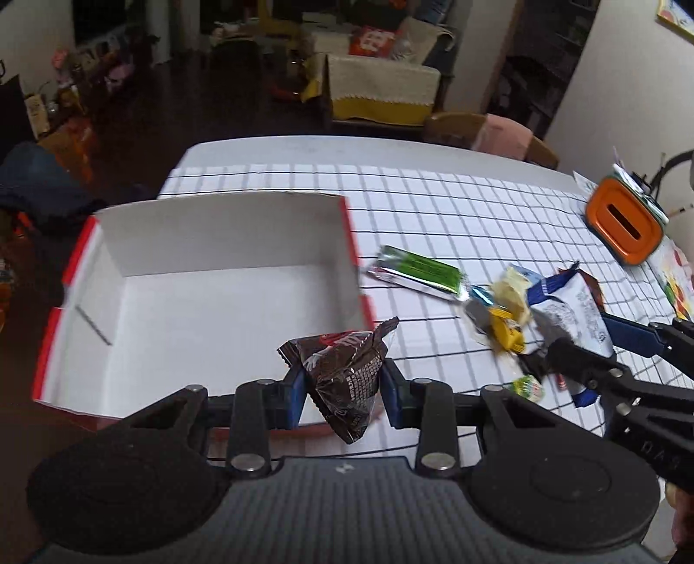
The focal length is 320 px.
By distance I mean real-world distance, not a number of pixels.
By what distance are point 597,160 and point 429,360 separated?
45.29 inches

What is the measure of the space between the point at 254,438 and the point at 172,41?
4951 mm

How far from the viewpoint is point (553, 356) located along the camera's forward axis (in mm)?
150

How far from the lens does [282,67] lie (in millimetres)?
2749

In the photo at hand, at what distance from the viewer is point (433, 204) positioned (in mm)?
508

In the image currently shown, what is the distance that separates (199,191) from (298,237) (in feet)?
0.74

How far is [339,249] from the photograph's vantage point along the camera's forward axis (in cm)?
33.9

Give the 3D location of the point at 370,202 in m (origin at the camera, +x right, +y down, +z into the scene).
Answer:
(0.041, -0.134, 0.487)

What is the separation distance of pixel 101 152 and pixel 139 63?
1952 mm

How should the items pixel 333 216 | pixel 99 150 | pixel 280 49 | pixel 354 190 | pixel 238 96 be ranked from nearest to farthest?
pixel 333 216 < pixel 354 190 < pixel 99 150 < pixel 238 96 < pixel 280 49

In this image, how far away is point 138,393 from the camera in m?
0.27

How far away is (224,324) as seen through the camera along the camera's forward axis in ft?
1.10

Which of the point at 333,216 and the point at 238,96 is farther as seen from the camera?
the point at 238,96

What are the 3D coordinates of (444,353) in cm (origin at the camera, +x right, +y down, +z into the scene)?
(11.5, 7.2, 35.1)

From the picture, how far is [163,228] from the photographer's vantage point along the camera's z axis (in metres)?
0.31

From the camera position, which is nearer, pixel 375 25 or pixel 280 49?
pixel 375 25

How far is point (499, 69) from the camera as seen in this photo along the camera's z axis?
5.559 feet

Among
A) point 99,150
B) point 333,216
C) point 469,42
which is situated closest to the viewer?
point 333,216

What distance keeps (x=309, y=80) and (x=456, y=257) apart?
6.794 feet

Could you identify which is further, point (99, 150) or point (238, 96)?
point (238, 96)

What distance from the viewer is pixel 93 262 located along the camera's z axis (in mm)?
265

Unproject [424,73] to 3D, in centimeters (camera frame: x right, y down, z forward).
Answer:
(50.0, -132.2, 163.2)

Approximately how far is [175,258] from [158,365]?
12.7 centimetres
